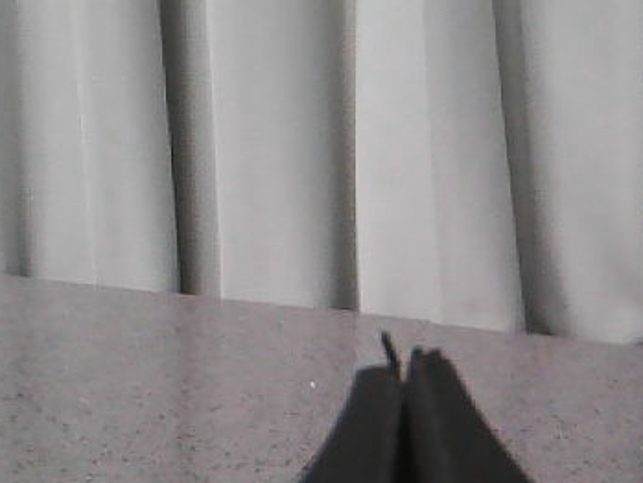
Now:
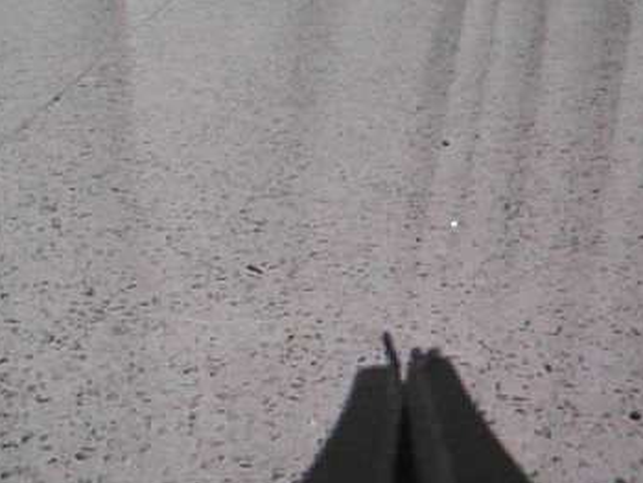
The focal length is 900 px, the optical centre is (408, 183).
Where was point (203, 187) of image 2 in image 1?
out of view
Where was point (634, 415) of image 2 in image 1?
out of view
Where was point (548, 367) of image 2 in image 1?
out of view
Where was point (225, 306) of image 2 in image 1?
out of view
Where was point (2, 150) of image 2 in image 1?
out of view
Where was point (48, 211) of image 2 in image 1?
out of view
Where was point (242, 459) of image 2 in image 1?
out of view
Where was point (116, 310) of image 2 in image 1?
out of view
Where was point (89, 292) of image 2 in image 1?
out of view
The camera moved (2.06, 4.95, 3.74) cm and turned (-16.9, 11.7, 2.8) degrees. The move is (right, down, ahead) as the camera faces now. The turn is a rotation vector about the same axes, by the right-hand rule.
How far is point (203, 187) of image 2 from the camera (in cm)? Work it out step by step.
Match in image 1: out of view, so can't triangulate
Depth by eye ≈ 34.2 cm
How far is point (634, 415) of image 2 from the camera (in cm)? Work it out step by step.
Match in image 1: out of view, so can't triangulate
Depth by eye ≈ 23.5 cm
